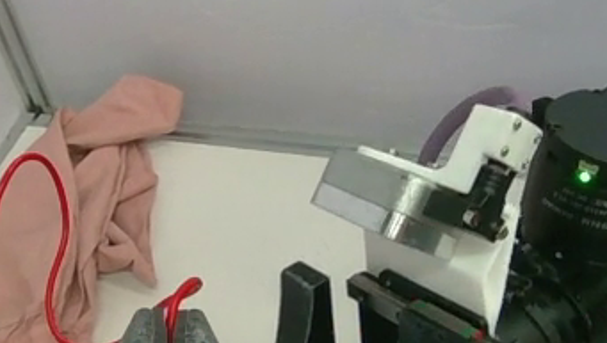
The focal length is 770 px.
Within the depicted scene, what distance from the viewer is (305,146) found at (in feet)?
3.227

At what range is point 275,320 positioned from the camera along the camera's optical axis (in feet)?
2.547

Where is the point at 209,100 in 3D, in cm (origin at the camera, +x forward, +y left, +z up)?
(102.8, 12.9, 9.4)

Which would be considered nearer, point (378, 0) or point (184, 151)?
point (378, 0)

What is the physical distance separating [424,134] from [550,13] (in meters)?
0.215

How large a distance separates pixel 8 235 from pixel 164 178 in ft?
0.676

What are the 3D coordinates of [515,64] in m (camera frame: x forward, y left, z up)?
(0.887, -0.222, 0.113)

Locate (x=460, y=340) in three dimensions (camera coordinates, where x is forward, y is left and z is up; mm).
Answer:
(274, -53, -59)

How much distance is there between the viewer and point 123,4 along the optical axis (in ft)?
3.105

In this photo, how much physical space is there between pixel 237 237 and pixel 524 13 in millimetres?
377

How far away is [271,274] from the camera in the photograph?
81.7 cm

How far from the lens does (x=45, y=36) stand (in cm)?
101.2

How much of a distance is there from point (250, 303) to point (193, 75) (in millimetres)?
346

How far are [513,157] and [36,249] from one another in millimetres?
632

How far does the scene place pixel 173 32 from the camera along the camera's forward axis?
959 mm

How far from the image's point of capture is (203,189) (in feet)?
3.007

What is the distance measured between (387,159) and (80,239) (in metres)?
0.611

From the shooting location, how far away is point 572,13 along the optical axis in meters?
0.831

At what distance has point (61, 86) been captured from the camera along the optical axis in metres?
1.071
